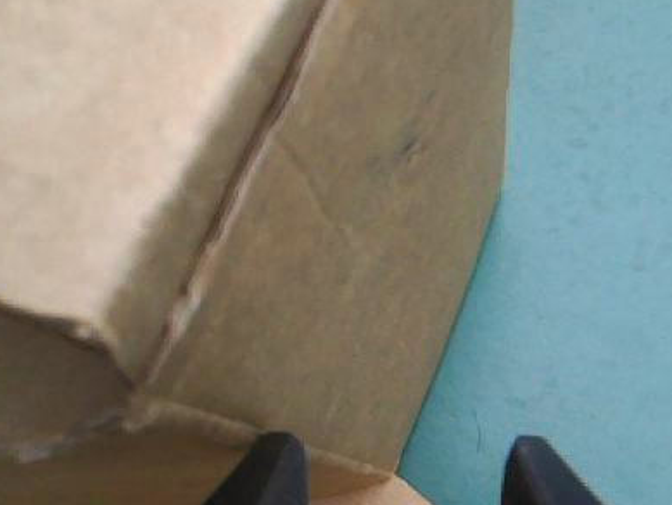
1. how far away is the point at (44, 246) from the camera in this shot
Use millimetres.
76 mm
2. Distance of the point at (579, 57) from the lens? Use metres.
0.290 m
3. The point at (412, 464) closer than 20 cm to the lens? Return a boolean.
False
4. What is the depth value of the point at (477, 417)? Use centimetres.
25.6 cm
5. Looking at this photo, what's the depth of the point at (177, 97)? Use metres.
0.079 m
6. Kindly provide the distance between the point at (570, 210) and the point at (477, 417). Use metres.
0.074 m
